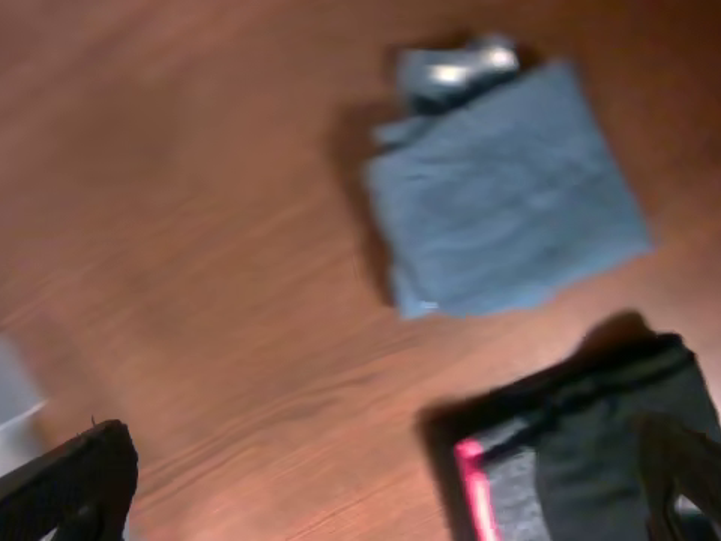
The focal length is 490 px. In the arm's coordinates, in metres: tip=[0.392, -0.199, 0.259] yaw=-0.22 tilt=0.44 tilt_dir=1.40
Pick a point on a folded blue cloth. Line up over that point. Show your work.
Folded blue cloth: at (512, 190)
Where the gripper would land: (374, 321)
Error right in the image ≈ 0.089 m
Error up in the image ≈ 0.089 m
Image right, in the arm's axes = (cos(yaw), sin(yaw)) = (cos(-0.22), sin(-0.22)) = (0.976, -0.218)
Image up, in the arm's axes = (-sin(yaw), cos(yaw)) = (0.218, 0.976)
Move = error right × image right + error up × image up = 0.089 × (0.976, -0.218) + 0.089 × (0.218, 0.976) = (0.106, 0.067) m
New position = tip + move = (0.392, -0.199) + (0.106, 0.067) = (0.498, -0.132) m
Distance to move = √(0.106² + 0.067²) = 0.125 m
Lined up before moving (within 0.02 m)? 0.125 ≥ 0.02, so no
